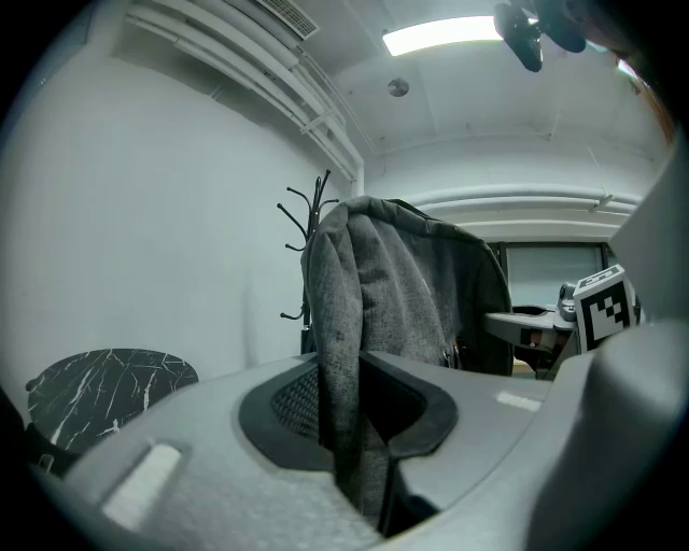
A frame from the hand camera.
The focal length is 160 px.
Report the depth value at the point at [252, 207].
A. 0.62m B. 1.16m
B
How much farther from the camera is the point at [424, 166] than the point at [278, 292]?
A. 0.13m B. 0.28m C. 0.09m D. 0.19m
B
Compute the norm of the vector from the point at [278, 292] to the point at [298, 281].
A. 0.13m B. 0.26m C. 0.06m
B
What's the range from the camera to the point at [476, 230]?
A. 0.73m B. 1.50m C. 0.17m D. 0.35m
B
How much distance separates the camera from the point at [298, 281]?
A. 0.86m B. 1.59m
B
Depth of the point at [465, 217] from the viewer?
A. 6.63m B. 0.73m C. 1.52m D. 3.18m
C
